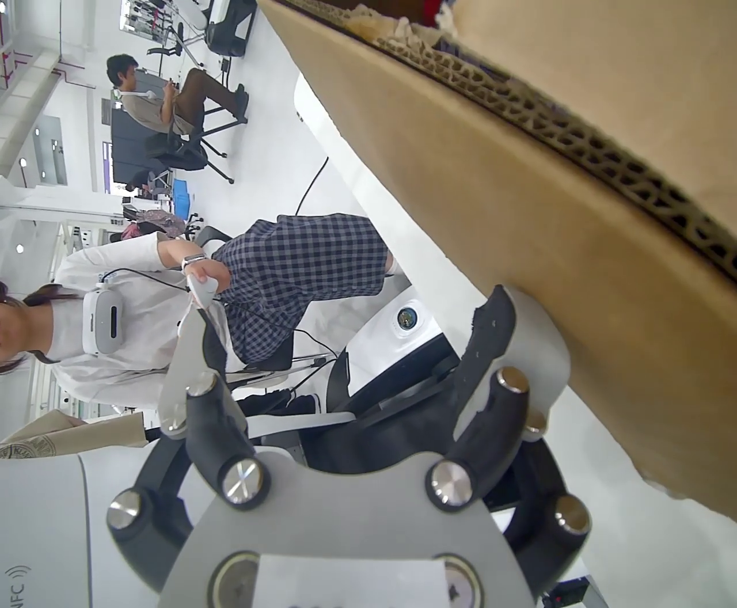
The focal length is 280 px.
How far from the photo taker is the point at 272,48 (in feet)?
6.074

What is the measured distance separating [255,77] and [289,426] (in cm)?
258.5

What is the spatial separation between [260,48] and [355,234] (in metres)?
2.287

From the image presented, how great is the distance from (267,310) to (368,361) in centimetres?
28.0

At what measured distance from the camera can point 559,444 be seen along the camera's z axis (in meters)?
0.174

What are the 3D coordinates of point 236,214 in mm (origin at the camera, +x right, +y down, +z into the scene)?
(-1075, -684, 2442)

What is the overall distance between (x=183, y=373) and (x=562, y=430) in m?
0.222

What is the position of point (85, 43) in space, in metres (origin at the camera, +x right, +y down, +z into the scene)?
(-3.747, -3.443, 3.326)

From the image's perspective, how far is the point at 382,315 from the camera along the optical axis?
0.692 metres

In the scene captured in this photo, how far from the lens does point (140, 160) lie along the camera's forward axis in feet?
10.457

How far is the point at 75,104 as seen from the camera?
3.699 meters

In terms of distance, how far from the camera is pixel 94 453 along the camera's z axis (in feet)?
0.747

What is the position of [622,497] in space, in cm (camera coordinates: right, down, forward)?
(16.0, 12.4, 14.3)

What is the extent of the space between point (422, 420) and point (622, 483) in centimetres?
49.0

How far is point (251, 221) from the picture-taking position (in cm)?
218.0

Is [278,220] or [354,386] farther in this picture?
[354,386]

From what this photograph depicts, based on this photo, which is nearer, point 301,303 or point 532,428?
point 532,428

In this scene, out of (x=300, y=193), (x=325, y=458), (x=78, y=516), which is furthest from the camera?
(x=300, y=193)

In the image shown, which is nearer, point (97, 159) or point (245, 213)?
point (245, 213)

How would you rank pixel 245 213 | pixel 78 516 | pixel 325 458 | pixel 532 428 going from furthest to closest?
pixel 245 213 → pixel 325 458 → pixel 78 516 → pixel 532 428

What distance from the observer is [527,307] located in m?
0.086

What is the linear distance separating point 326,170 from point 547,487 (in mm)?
1527

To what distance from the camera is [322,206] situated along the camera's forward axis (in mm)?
1447
